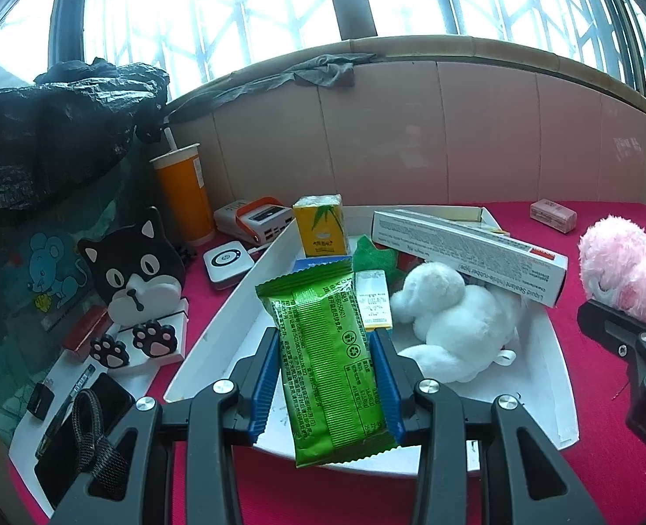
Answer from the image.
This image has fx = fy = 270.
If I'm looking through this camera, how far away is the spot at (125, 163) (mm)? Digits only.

366

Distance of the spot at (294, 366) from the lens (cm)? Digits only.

10.3

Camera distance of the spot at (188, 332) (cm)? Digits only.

24.7

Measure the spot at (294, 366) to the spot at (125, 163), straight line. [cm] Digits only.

48.6

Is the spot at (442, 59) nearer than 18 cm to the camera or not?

no

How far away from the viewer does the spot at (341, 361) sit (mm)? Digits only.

103

